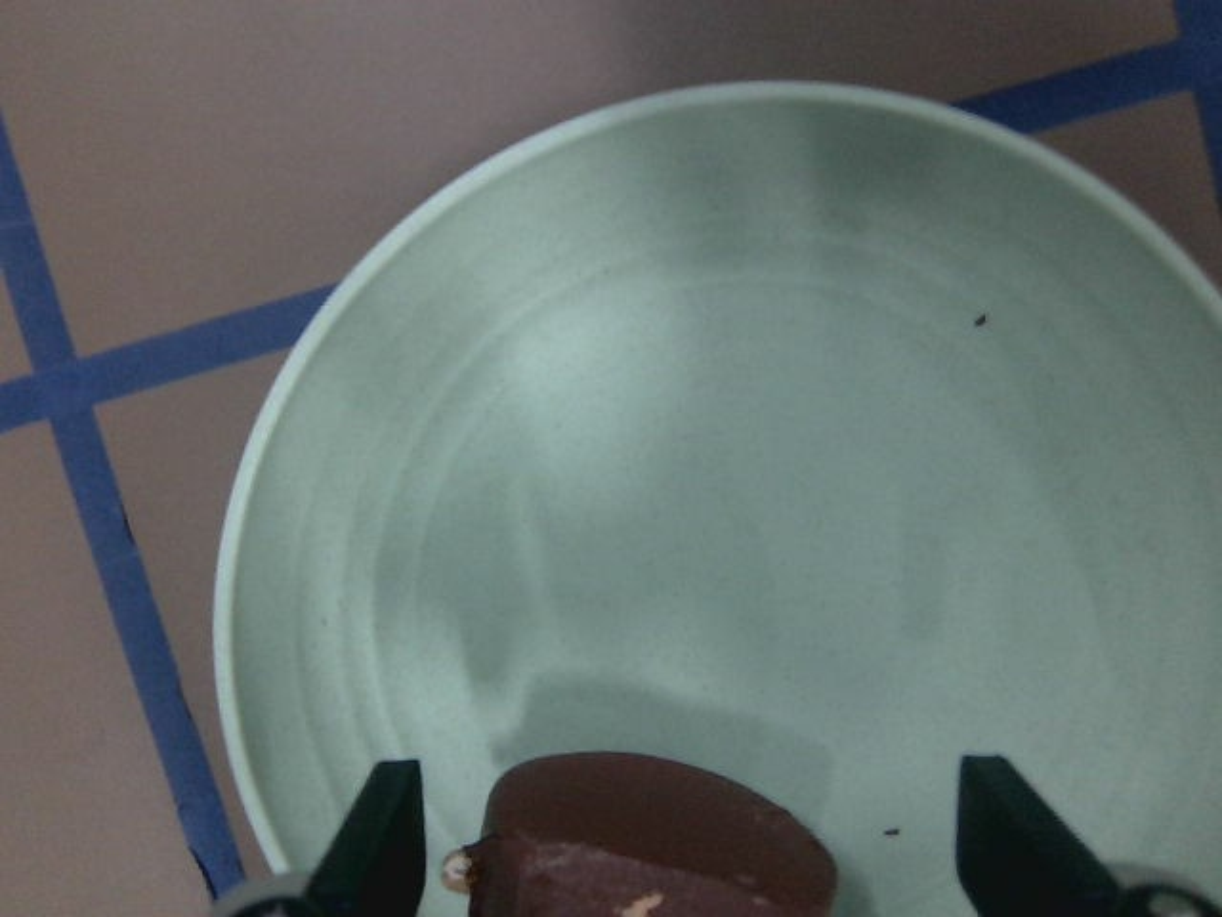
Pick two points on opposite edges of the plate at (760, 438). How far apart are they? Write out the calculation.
True size ≈ 13.2 cm
Opposite edges: (718, 86), (718, 770)
Size in pixels = 770 - 86 = 684 px
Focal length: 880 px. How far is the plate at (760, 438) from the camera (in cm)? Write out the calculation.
Depth = focal length * true size / size in pixels = 880 * 13.2 / 684 = 17.0 cm
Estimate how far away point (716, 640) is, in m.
0.18
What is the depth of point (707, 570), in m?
0.18
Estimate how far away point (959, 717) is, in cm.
18.1
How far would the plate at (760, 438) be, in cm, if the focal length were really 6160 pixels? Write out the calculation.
Depth = focal length * true size / size in pixels = 6160 * 13.2 / 684 = 118.9 cm
